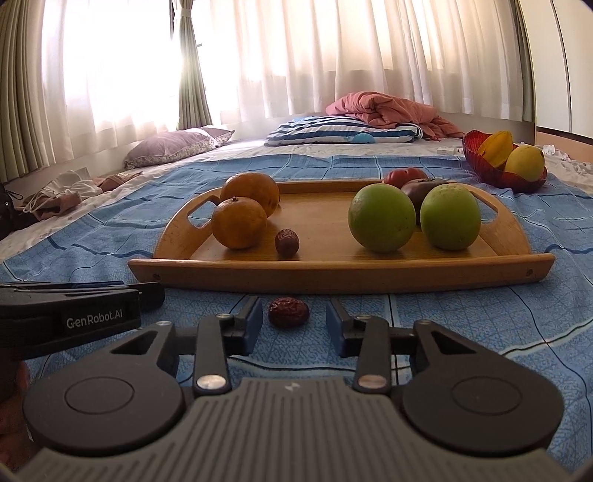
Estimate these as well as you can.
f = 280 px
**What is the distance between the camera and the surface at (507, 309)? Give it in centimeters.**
14.9

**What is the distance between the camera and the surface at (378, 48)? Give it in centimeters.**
135.9

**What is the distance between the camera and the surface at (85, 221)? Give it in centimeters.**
41.7

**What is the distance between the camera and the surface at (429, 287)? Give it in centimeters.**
18.7

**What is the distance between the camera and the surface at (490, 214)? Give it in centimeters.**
27.1

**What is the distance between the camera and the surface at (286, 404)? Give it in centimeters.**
5.0

